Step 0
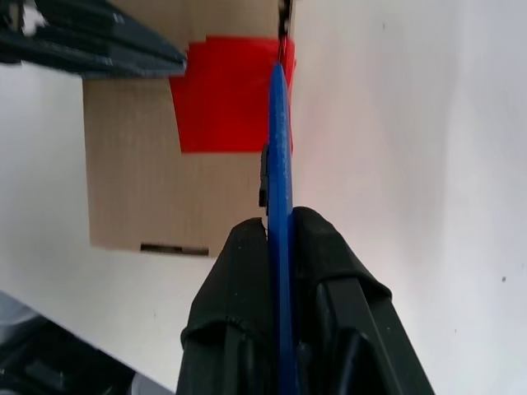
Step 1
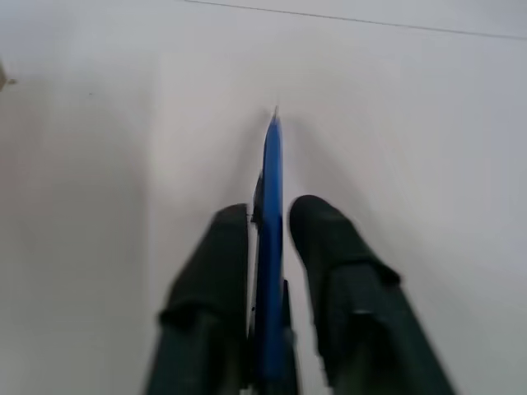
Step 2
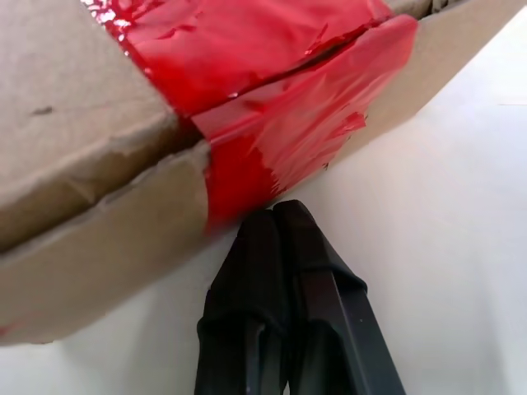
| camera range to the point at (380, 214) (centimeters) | 9.9 |
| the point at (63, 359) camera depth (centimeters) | 8.0 |
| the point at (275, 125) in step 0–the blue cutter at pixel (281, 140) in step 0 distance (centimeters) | 0.6 |
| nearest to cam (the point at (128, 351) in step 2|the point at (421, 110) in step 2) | point at (128, 351) in step 2 |
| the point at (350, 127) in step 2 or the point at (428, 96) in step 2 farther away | point at (428, 96) in step 2 |
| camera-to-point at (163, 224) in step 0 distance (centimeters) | 14.2 |
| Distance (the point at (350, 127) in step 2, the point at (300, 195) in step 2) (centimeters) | 2.8 |
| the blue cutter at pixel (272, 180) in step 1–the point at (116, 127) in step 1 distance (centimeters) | 8.7 |
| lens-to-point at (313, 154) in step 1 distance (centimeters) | 15.4 |
